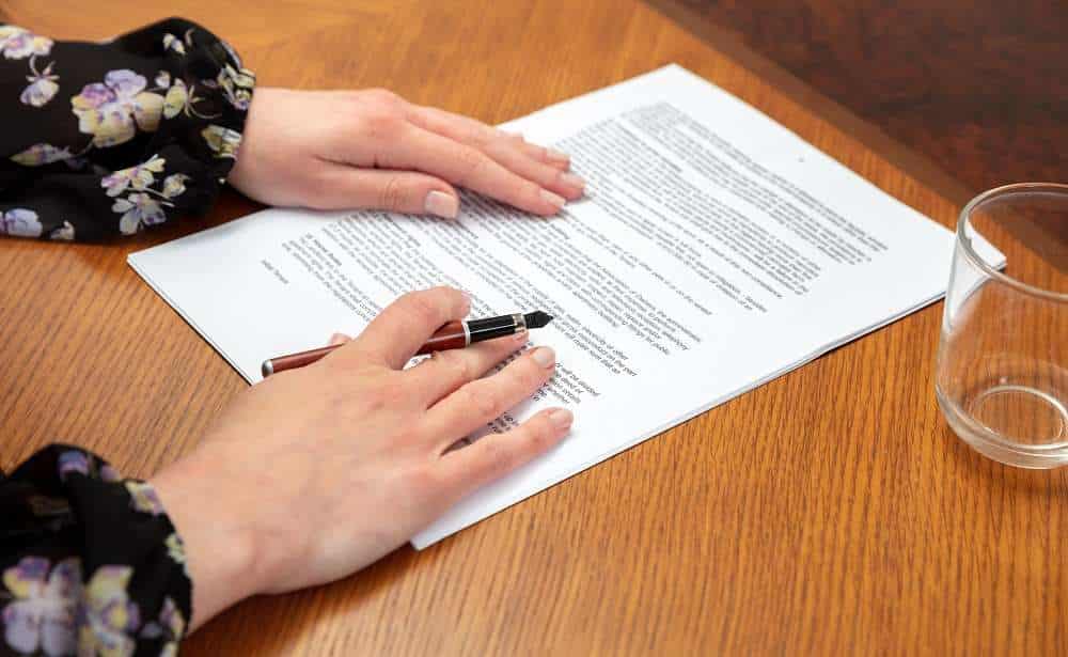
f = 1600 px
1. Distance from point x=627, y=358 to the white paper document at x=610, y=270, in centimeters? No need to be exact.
6
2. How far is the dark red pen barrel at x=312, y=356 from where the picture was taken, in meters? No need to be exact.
0.59
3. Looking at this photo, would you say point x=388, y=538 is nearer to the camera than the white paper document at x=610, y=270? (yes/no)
yes
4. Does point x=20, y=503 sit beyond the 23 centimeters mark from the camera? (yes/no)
yes
